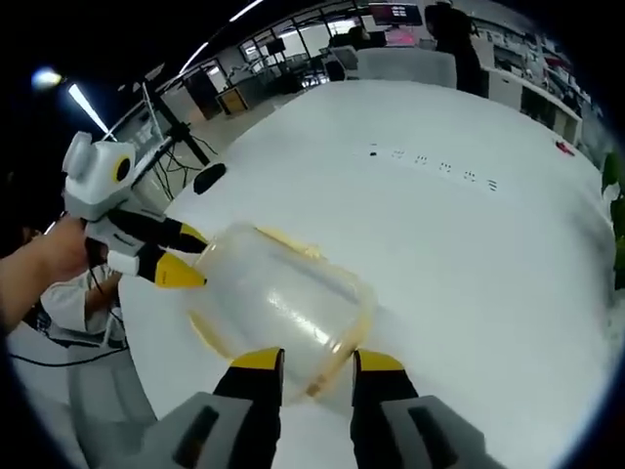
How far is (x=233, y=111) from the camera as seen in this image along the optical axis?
365.1 cm

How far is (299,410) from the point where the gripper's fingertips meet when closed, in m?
0.113

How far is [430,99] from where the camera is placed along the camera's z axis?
41.3 cm

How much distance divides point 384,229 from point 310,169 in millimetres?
186

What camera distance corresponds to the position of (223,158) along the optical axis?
53.2 cm

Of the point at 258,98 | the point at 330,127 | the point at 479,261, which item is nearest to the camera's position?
the point at 479,261

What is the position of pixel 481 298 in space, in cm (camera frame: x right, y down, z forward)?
(17.6, 5.2, 15.7)

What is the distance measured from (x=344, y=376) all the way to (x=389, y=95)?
705mm

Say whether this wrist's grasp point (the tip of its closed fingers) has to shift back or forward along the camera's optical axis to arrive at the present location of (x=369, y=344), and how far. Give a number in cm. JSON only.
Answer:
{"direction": "forward", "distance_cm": 4.9}

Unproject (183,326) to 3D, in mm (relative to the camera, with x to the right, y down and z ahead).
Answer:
(-202, 121, 254)

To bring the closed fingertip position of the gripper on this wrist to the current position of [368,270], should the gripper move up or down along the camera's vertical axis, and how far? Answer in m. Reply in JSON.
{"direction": "up", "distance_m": 0.032}

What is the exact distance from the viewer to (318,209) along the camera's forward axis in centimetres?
28.9

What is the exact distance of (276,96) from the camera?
3467 mm

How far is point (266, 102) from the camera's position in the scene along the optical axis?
11.108 ft

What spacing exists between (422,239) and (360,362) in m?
0.175

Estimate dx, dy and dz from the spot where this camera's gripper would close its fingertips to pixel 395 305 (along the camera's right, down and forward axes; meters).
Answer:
(0.070, 0.002, 0.062)

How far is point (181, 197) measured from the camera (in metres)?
0.497

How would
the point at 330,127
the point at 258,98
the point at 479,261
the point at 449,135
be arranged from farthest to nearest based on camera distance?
the point at 258,98
the point at 330,127
the point at 449,135
the point at 479,261

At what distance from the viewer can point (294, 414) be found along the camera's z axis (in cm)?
15.6

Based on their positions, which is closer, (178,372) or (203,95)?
(178,372)

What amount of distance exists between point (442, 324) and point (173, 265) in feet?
0.835

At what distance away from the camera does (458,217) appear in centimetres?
21.3

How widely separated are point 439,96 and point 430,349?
68.9cm

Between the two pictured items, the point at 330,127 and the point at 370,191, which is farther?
the point at 330,127

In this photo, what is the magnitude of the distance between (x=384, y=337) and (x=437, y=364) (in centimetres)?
6.2

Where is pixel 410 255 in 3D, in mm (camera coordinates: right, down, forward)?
(107, 8, 211)
